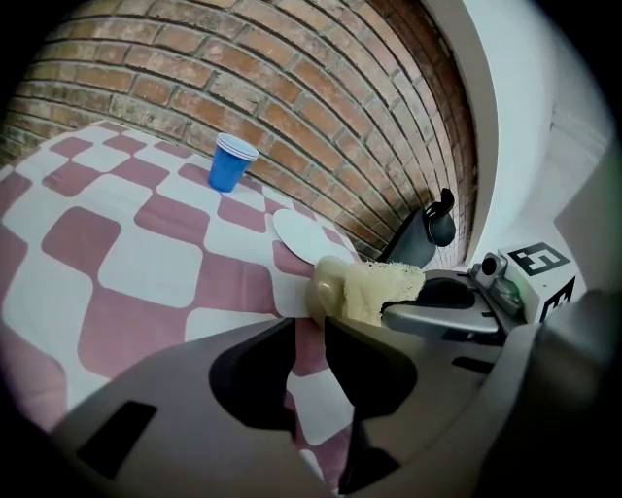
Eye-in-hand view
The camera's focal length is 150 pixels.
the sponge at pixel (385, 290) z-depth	11.0 cm
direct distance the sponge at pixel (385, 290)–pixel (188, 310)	16.7 cm
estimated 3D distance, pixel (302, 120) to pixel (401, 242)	46.0 cm
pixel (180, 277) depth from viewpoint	11.0 cm
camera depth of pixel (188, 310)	9.9 cm
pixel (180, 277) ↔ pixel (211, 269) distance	3.3 cm
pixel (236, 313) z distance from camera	12.8 cm
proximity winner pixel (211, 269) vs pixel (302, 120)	pixel (211, 269)
